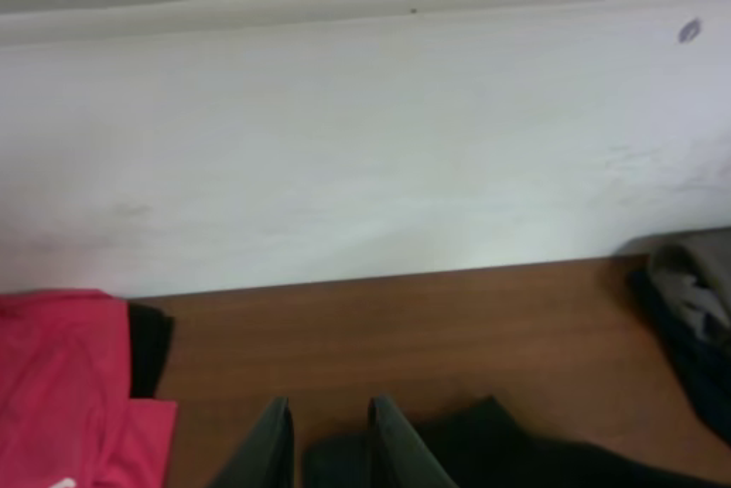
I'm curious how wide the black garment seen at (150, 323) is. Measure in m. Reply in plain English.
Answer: The width across the black garment seen at (150, 323) works out to 0.045 metres.
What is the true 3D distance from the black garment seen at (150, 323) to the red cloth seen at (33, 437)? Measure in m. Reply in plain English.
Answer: Taking depth into account, the black garment seen at (150, 323) and the red cloth seen at (33, 437) are 0.174 metres apart.
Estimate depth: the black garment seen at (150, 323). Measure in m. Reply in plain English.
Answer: In this image, the depth of the black garment seen at (150, 323) is roughly 0.594 metres.
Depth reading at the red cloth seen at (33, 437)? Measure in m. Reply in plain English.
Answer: From the viewpoint of this photo, the red cloth seen at (33, 437) is 0.488 metres away.
